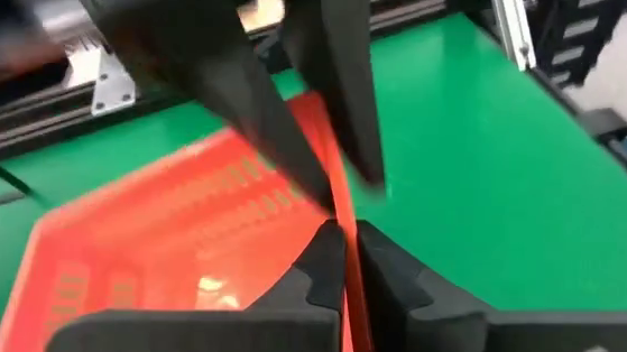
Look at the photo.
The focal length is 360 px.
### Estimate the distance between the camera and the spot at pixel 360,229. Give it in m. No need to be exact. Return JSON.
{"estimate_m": 0.10}

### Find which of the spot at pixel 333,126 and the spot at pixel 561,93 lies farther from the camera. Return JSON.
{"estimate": "spot at pixel 561,93"}

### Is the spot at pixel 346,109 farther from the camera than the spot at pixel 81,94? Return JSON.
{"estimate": false}

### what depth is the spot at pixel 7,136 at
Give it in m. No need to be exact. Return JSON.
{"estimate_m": 0.37}

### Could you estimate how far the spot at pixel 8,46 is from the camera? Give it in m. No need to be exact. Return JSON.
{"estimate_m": 0.11}

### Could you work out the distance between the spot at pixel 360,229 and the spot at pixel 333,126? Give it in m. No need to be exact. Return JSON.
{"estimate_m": 0.04}

